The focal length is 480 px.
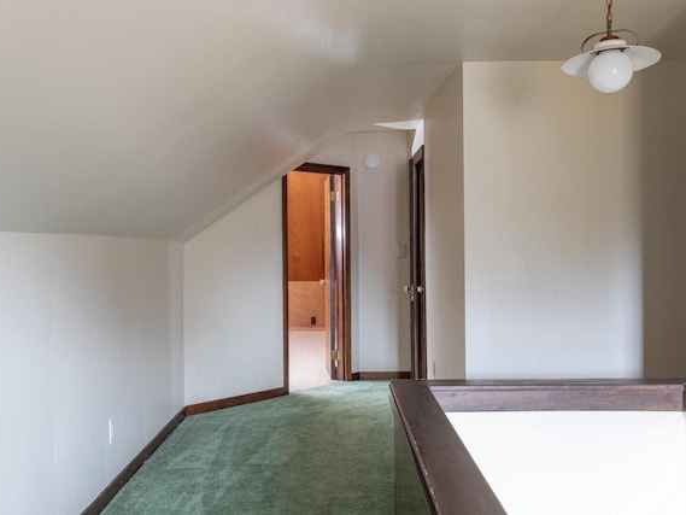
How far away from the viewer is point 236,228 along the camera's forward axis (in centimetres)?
377

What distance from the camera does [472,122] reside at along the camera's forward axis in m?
2.38

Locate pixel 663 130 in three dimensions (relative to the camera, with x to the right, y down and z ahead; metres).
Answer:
(1.57, -0.62, 2.39)

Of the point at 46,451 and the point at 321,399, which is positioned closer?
the point at 46,451

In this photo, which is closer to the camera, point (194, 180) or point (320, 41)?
point (320, 41)

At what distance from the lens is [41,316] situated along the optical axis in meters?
1.76

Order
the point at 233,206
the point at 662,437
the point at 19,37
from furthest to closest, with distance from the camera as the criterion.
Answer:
1. the point at 233,206
2. the point at 662,437
3. the point at 19,37

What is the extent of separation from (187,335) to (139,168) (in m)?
2.01

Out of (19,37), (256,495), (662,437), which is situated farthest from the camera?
(256,495)

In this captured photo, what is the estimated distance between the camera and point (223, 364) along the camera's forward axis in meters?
3.71

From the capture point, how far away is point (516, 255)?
2.40 m

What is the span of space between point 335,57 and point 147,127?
2.86 ft

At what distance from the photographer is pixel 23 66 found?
1045 millimetres

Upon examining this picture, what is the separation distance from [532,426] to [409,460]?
0.61 m

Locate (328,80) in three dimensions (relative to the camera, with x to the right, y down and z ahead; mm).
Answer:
(-69, -834, 2241)

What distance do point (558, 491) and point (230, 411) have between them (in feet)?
8.52

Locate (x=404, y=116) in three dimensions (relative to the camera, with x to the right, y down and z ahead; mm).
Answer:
(418, -963, 3268)

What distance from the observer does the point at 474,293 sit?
2389 mm

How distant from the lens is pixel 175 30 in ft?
4.16

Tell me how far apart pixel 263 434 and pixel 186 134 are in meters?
2.10

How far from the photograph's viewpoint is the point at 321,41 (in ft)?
5.99

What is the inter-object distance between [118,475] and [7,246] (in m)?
1.39

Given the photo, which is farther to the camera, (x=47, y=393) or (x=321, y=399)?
(x=321, y=399)
